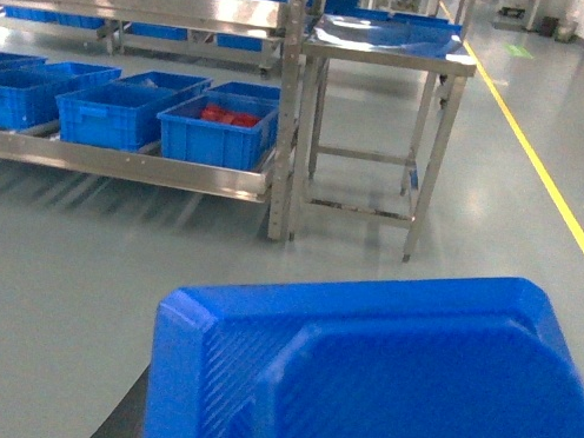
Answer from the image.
which one closer to camera, point 424,372 or point 265,204?

Point 424,372.

how much behind point 383,336 is point 33,157

1.65 m.

how far away is the spot at 384,403 from the camera in this shot

0.06 m.

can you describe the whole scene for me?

a big blue object fills the bottom of the view, close to the camera. behind it there's a smooth grey floor with metal racks holding blue bins, one with something red inside, and a tall metal stand with a blue top. a yellow line runs along the floor on the right.

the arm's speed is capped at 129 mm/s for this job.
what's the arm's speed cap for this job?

the arm's speed is capped at 129 mm/s.

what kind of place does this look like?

a warehouse or factory floor

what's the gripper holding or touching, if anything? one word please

unclear

Estimate the camera's range to point 281,95.

1.58 m.

